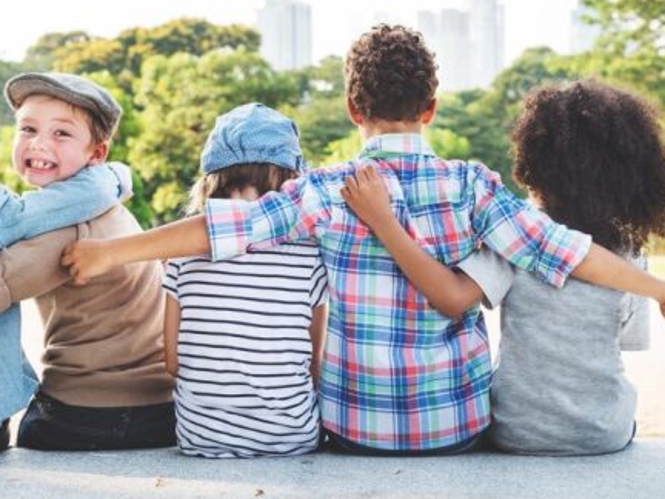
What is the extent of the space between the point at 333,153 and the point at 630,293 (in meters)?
21.3

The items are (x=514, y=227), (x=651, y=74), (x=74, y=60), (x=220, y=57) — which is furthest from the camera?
(x=74, y=60)

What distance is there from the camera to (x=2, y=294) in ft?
7.47

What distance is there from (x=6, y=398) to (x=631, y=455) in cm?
143

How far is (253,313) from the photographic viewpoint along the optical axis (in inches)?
91.1

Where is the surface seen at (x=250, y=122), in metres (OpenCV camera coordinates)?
(-0.18, -0.28, 2.36)

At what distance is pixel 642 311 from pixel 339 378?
0.73 m

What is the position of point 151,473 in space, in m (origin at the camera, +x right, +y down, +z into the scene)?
(-0.38, 0.47, 2.25)

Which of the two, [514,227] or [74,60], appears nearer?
[514,227]

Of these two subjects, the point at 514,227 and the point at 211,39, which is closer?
the point at 514,227

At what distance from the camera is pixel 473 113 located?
93.5ft

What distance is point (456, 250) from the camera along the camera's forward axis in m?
2.39

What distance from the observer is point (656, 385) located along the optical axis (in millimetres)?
8615

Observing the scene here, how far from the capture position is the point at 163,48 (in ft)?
102

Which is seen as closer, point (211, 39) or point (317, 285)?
point (317, 285)

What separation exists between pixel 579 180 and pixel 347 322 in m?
0.63

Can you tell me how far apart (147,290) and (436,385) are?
725 mm

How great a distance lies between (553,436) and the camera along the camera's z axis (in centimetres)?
243

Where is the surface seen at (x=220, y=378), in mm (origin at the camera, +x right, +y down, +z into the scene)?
(-241, 278, 2319)

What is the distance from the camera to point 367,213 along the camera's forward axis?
7.59 feet

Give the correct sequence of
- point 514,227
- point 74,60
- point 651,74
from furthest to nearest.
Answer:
1. point 74,60
2. point 651,74
3. point 514,227

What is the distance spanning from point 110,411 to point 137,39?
2989 cm

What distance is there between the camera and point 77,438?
2459 millimetres
